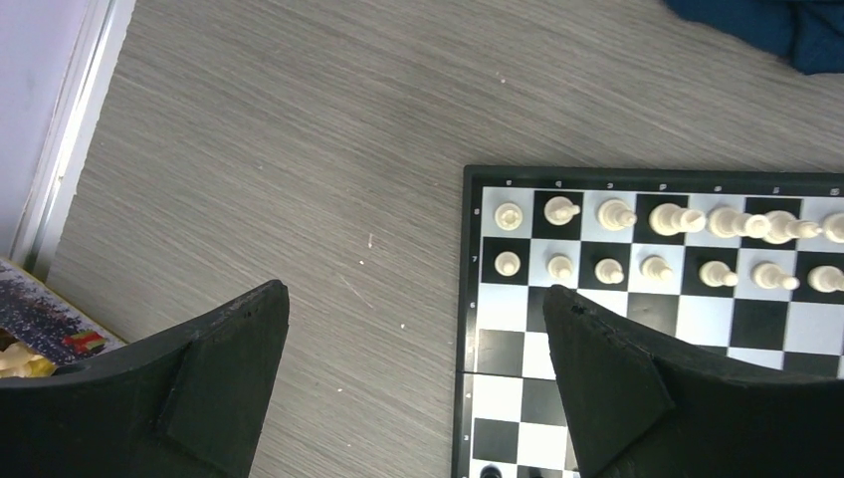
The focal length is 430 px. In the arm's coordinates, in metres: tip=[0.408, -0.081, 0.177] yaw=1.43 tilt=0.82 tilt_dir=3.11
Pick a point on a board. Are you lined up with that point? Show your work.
Board: at (503, 350)
Spot straight below the gripper: (445, 253)
Error right in the picture ~ 0.041 m
Error up in the picture ~ -0.065 m
Picture right, in the arm's axes = (cos(yaw), sin(yaw)) = (cos(1.43), sin(1.43)) = (0.140, 0.990)
Picture up, in the arm's axes = (-sin(yaw), cos(yaw)) = (-0.990, 0.140)
Move = error right * picture right + error up * picture up = 0.041 * (0.140, 0.990) + (-0.065) * (-0.990, 0.140) = (0.070, 0.031) m
Goal = tip + move = (0.408, -0.081) + (0.070, 0.031) = (0.478, -0.050) m
Distance to move = sqrt(0.070**2 + 0.031**2) = 0.077 m
Lined up (within 0.02 m)? 0.077 >= 0.02, so no
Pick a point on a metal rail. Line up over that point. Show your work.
Metal rail: at (70, 139)
Spot straight below the gripper: (445, 253)
Error right in the picture ~ -0.309 m
Error up in the picture ~ 0.091 m
Picture right, in the arm's axes = (cos(yaw), sin(yaw)) = (cos(1.43), sin(1.43)) = (0.140, 0.990)
Picture up, in the arm's axes = (-sin(yaw), cos(yaw)) = (-0.990, 0.140)
Move = error right * picture right + error up * picture up = -0.309 * (0.140, 0.990) + 0.091 * (-0.990, 0.140) = (-0.133, -0.293) m
Goal = tip + move = (0.408, -0.081) + (-0.133, -0.293) = (0.275, -0.374) m
Distance to move = sqrt((-0.133)**2 + (-0.293)**2) = 0.322 m
Lined up before moving (within 0.02 m)? 0.322 >= 0.02, so no
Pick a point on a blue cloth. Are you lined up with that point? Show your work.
Blue cloth: at (776, 30)
Spot straight below the gripper: (445, 253)
Error right in the picture ~ 0.197 m
Error up in the picture ~ 0.134 m
Picture right, in the arm's axes = (cos(yaw), sin(yaw)) = (cos(1.43), sin(1.43)) = (0.140, 0.990)
Picture up, in the arm's axes = (-sin(yaw), cos(yaw)) = (-0.990, 0.140)
Move = error right * picture right + error up * picture up = 0.197 * (0.140, 0.990) + 0.134 * (-0.990, 0.140) = (-0.105, 0.214) m
Goal = tip + move = (0.408, -0.081) + (-0.105, 0.214) = (0.303, 0.133) m
Distance to move = sqrt((-0.105)**2 + 0.214**2) = 0.238 m
Lined up (within 0.02 m)? 0.238 >= 0.02, so no
